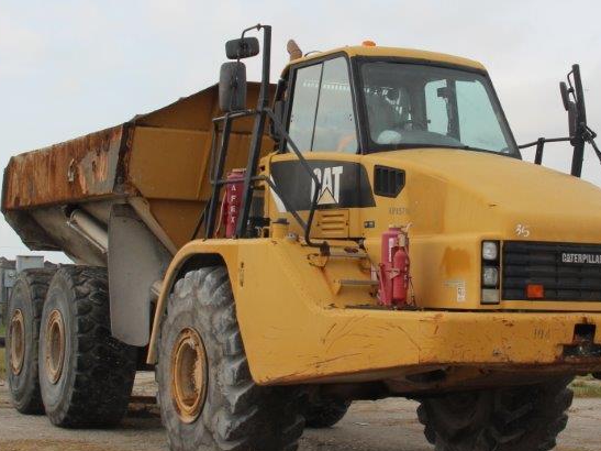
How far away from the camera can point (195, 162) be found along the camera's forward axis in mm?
12605

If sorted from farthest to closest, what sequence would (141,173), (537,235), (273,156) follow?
(141,173), (273,156), (537,235)

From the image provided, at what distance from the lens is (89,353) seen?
13308 millimetres

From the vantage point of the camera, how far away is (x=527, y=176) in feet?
30.4

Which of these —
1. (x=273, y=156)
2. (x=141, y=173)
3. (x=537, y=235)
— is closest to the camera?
(x=537, y=235)

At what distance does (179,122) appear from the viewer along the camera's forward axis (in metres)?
12.7

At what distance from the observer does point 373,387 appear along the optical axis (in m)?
9.88

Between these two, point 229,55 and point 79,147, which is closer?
point 229,55

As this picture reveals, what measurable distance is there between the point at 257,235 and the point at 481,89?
212cm

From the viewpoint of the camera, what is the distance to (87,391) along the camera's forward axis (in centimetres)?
1333

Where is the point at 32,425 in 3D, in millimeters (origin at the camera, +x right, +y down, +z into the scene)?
(-2741, 2042, 13956)

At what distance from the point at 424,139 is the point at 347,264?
1.24 m

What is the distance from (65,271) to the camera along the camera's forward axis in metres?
13.9

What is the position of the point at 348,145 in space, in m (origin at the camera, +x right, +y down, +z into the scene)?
(0.35, -0.58, 9.71)

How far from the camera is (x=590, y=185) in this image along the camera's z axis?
9690mm

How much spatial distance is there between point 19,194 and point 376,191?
308 inches

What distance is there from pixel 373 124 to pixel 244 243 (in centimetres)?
126

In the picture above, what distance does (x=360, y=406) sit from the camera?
1724 cm

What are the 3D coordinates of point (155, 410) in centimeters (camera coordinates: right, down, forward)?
(-165, 211, 1540)

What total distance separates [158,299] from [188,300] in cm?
166

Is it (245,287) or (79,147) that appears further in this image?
(79,147)

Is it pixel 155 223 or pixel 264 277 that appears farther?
pixel 155 223

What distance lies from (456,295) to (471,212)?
1.79 feet
